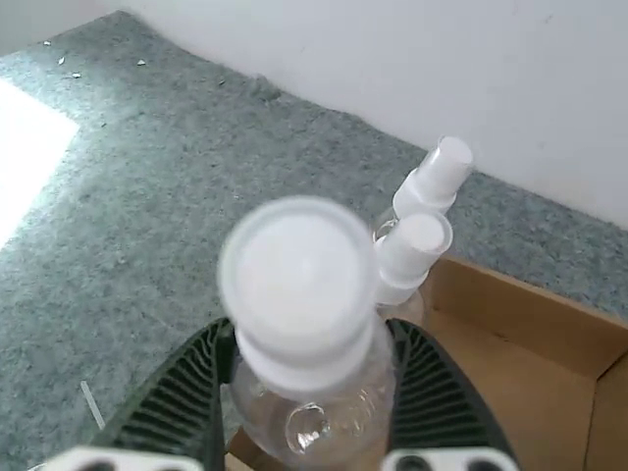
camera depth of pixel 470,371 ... 283 millimetres
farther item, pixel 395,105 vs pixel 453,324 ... pixel 395,105
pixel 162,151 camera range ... 391 millimetres
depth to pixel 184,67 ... 514 millimetres
